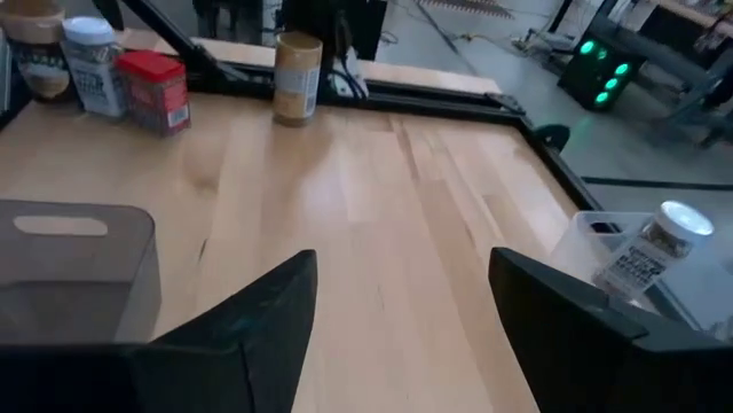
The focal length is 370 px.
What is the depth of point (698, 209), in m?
2.253
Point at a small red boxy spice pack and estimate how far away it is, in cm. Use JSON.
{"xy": [154, 73], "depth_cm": 40.4}
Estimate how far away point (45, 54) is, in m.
0.402
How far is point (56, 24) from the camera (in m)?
0.394
